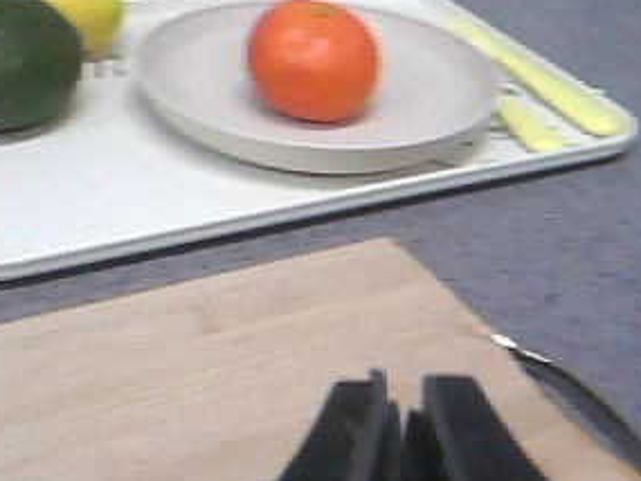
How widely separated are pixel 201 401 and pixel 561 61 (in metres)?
0.42

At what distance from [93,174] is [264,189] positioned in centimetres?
8.0

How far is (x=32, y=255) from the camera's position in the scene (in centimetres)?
44.8

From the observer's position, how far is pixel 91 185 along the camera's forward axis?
1.705 ft

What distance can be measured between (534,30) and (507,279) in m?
0.32

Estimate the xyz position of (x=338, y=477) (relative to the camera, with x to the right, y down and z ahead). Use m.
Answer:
(0.002, 0.021, 0.097)

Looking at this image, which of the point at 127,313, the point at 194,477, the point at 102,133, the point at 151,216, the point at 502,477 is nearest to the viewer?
the point at 502,477

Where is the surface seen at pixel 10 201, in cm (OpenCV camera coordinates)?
(-13.7, -1.8, 50.3)

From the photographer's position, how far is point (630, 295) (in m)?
0.48

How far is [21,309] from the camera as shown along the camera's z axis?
44.2 cm

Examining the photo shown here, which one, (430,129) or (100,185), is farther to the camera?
(430,129)

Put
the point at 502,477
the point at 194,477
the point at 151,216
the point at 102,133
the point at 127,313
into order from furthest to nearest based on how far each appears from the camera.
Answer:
the point at 102,133 > the point at 151,216 > the point at 127,313 > the point at 194,477 > the point at 502,477

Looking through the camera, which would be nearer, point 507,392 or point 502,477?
point 502,477

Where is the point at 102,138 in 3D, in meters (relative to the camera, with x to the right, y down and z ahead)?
(-0.109, -0.052, 0.561)

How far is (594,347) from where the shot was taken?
17.44 inches

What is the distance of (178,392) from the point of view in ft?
1.25

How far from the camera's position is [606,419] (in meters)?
0.40

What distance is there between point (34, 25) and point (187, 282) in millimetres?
160

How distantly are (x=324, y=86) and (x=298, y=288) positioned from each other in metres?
0.15

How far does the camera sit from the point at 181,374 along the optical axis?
39.0cm

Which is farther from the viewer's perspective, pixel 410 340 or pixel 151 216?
pixel 151 216

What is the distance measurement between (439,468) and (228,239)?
0.40 m

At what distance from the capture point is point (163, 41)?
0.62m
